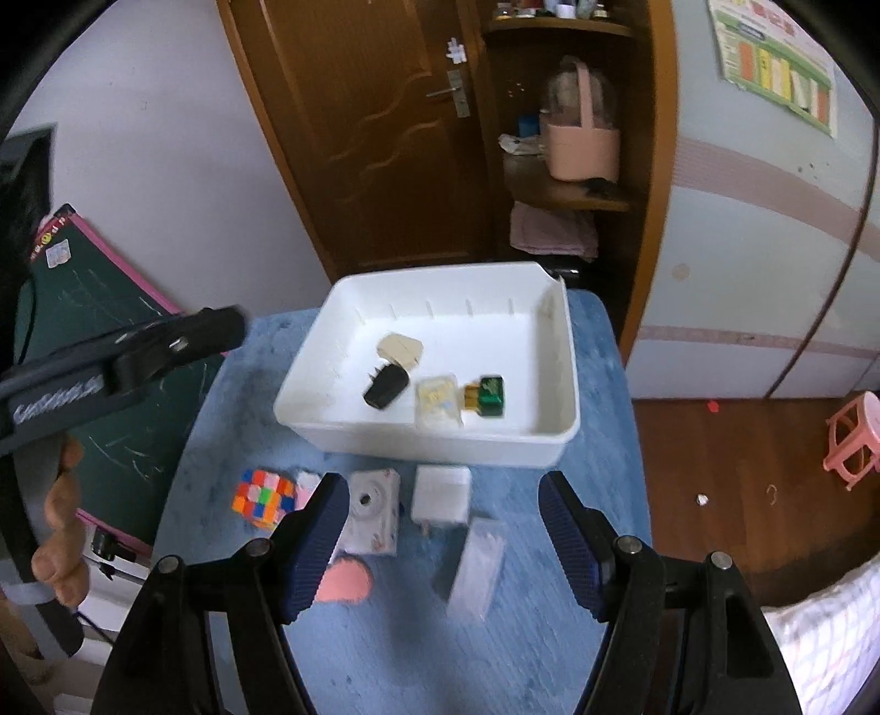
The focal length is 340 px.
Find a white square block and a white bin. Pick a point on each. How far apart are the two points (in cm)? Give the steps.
White square block: pixel (441, 498), depth ≈ 30.1 cm
White bin: pixel (490, 319), depth ≈ 45.8 cm
Offset across the image ≈ 20.6 cm
Depth offset = 45.8 − 30.1 = 15.7 cm
Total distance = √(offset across the image² + depth offset²) = √(20.6² + 15.7²) = 25.9 cm
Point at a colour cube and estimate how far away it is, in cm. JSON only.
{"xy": [264, 498], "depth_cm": 30.6}
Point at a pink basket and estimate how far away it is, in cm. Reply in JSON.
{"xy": [582, 152], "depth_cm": 57.0}
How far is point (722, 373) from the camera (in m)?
0.843
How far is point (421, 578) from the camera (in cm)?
28.3
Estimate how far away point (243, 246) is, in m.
0.972
